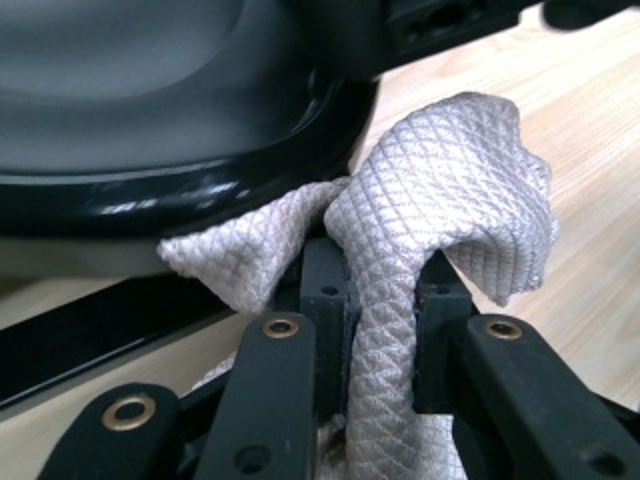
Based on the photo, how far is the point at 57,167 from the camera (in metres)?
0.082

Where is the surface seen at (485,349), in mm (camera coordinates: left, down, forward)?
(-26, 17, 67)

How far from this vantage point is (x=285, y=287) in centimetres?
9.4

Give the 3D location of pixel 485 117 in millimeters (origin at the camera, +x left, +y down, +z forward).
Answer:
(-35, -26, 91)

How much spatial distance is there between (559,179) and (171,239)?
0.765ft

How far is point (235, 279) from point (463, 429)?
5.1cm

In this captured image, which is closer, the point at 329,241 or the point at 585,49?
the point at 329,241

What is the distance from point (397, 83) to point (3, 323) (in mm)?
237

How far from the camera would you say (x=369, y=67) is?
0.081m

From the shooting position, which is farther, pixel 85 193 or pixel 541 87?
pixel 541 87

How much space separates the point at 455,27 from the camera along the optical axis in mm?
76

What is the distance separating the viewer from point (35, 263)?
8.8cm

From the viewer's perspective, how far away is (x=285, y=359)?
0.065 metres

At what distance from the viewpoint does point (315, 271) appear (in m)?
0.085

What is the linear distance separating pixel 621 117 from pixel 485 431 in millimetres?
296

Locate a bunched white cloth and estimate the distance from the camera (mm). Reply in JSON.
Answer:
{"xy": [423, 201], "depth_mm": 84}

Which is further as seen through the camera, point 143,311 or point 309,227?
point 143,311

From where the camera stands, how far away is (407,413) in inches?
3.23
